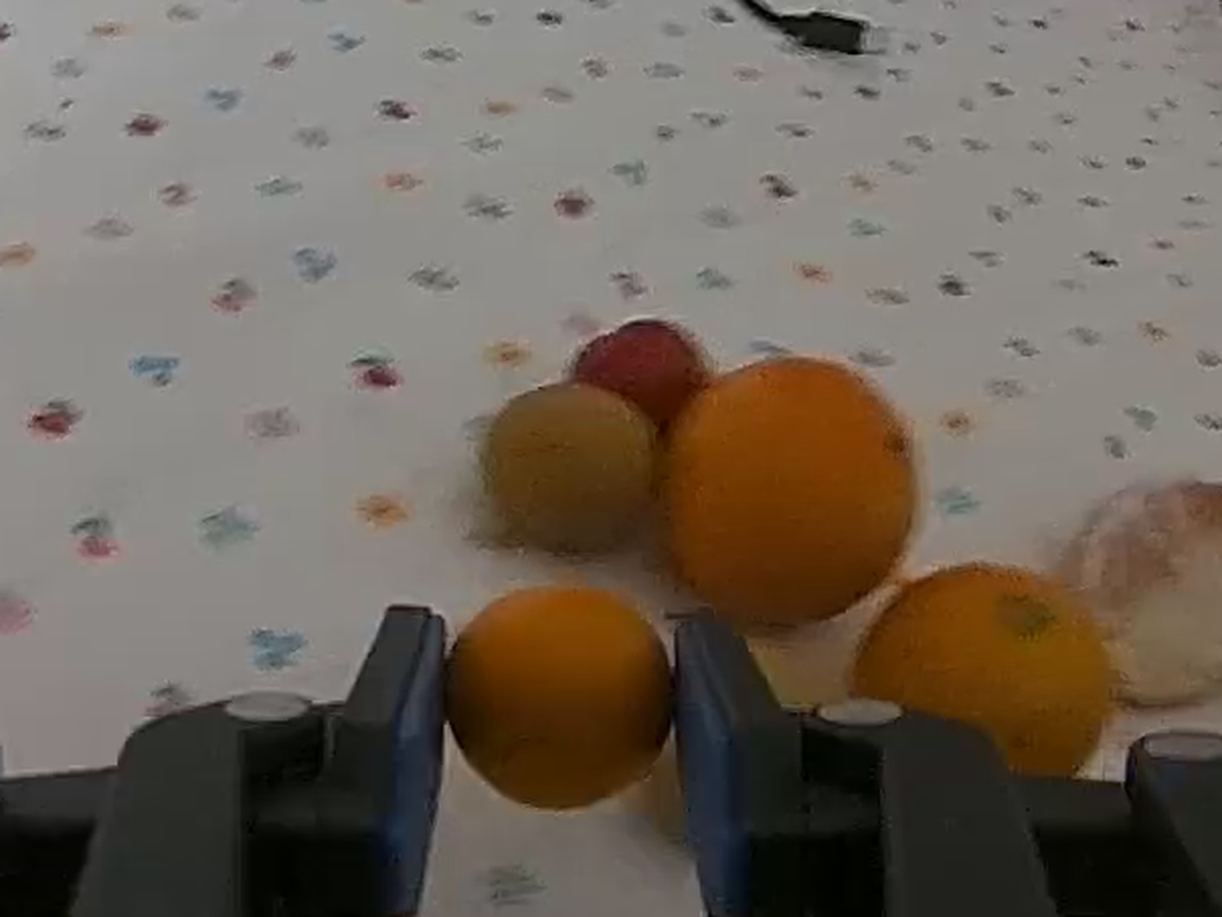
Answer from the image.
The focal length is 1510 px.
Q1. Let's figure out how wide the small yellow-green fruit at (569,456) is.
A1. 26 millimeters.

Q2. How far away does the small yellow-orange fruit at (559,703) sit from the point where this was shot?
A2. 136 millimeters.

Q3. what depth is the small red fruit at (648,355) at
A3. 248 millimeters.

